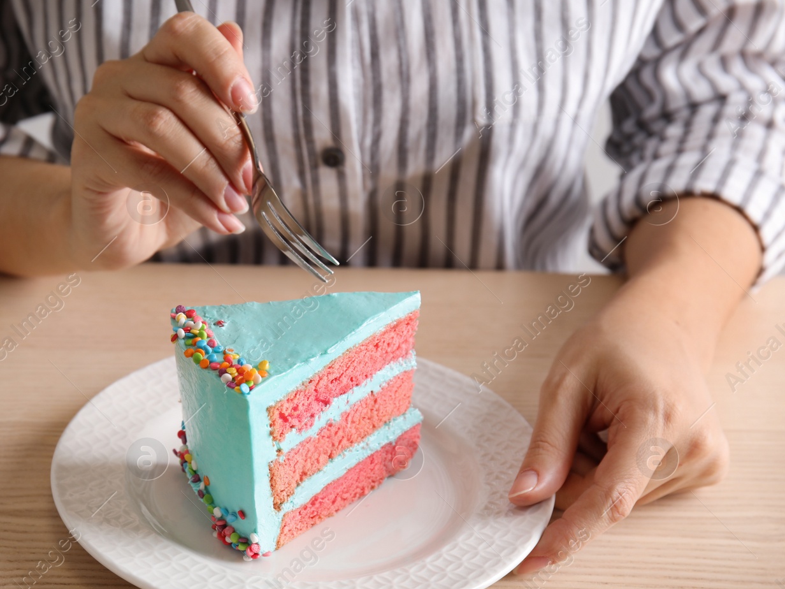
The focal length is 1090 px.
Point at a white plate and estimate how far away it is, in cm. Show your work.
Location: (329, 559)
Endpoints: (56, 501), (545, 522)
Size in pixels = sqrt((545 - 56)^2 + (522 - 501)^2) = 489 px
True size: about 19.4 cm
Depth = focal length * true size / size in pixels = 1090 * 19.4 / 489 = 43.2 cm
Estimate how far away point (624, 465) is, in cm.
42.2
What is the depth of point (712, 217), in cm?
55.0
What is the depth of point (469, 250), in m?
0.646
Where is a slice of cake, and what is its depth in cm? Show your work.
Location: (294, 408)
Endpoints: (208, 510), (410, 292)
Size in pixels = sqrt((410 - 208)^2 + (510 - 292)^2) = 297 px
True size: about 12.2 cm
Depth = focal length * true size / size in pixels = 1090 * 12.2 / 297 = 44.8 cm
